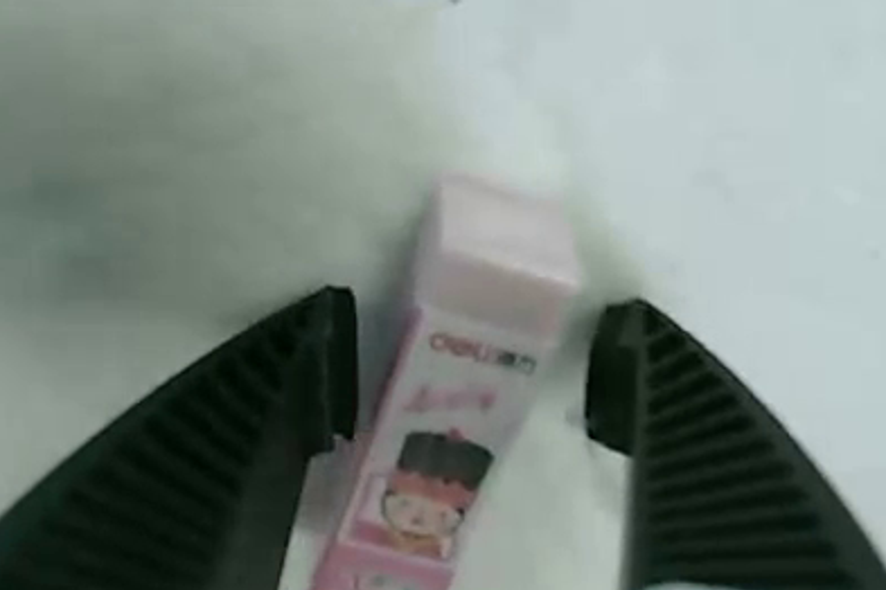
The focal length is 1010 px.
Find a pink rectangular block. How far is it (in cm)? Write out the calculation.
Location: (494, 278)
Edge pixels: (383, 401), (510, 440)
Size in the image = sqrt((510 - 383)**2 + (440 - 401)**2) = 133 px
True size ~ 1.7 cm
Distance from the camera = focal length * true size / size in the image = 1010 * 1.7 / 133 = 12.9 cm
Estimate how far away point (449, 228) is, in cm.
12.1
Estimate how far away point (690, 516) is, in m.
0.093
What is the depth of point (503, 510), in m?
0.156
